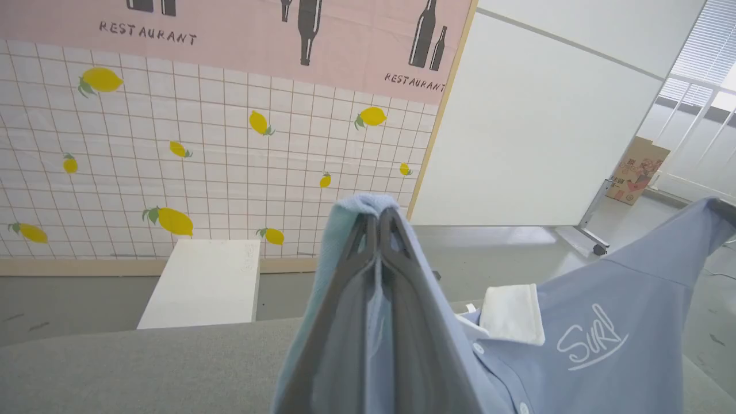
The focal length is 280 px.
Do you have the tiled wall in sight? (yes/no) yes
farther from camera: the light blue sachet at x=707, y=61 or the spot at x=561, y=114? No light blue sachet in view, so I can't say.
